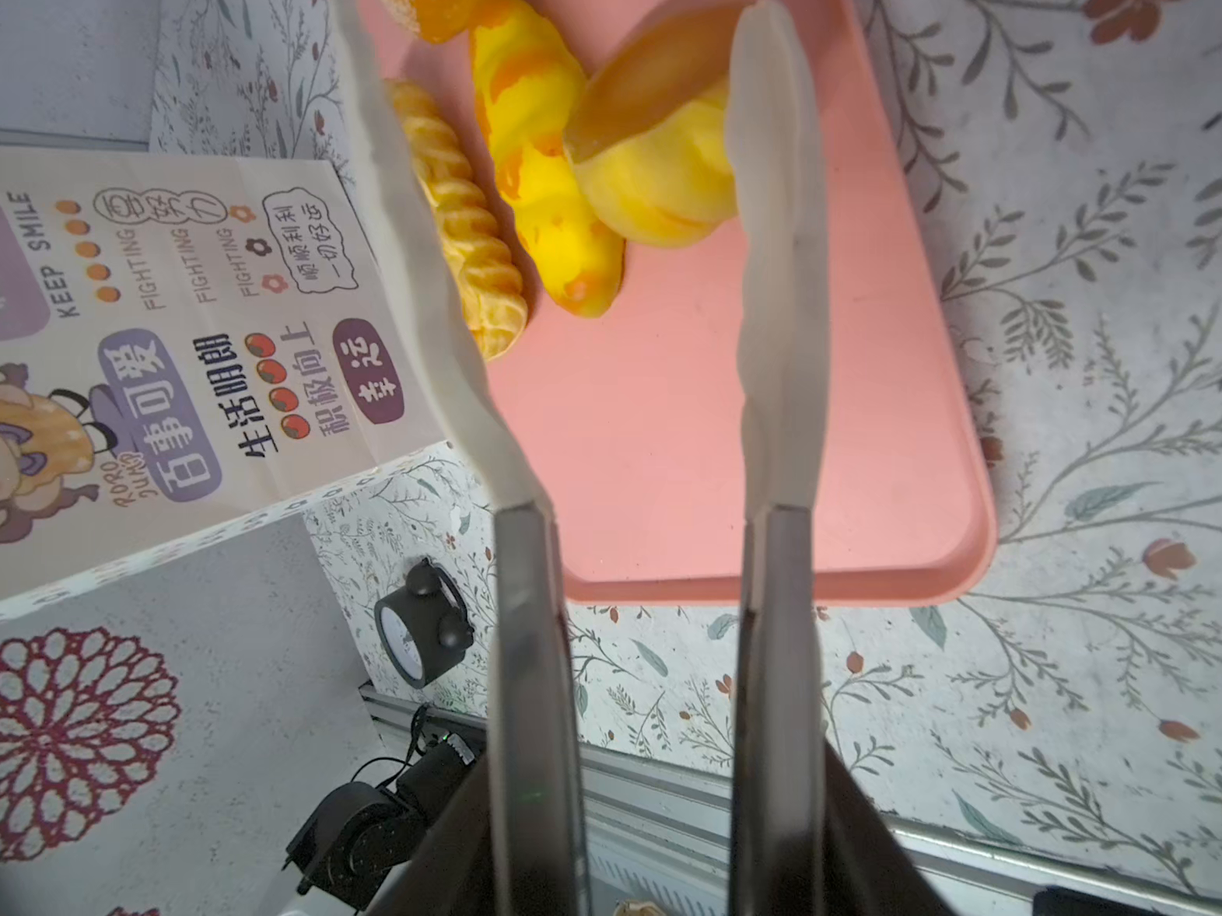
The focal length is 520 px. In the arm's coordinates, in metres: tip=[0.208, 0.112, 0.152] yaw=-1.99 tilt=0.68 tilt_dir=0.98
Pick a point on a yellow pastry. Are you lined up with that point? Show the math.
Yellow pastry: at (488, 279)
Going straight down, the gripper lands at: (885, 471)
Error right in the image ~ -0.186 m
Error up in the image ~ 0.058 m
Image right, in the arm's axes = (cos(yaw), sin(yaw)) = (cos(-1.99), sin(-1.99)) = (-0.407, -0.913)
Image up, in the arm's axes = (-sin(yaw), cos(yaw)) = (0.913, -0.407)
Move = error right * image right + error up * image up = -0.186 * (-0.407, -0.913) + 0.058 * (0.913, -0.407) = (0.129, 0.146) m
Goal = tip + move = (0.208, 0.112) + (0.129, 0.146) = (0.337, 0.258) m
Distance to move = sqrt(0.129**2 + 0.146**2) = 0.195 m
Lined up (within 0.02 m)? 0.195 >= 0.02, so no
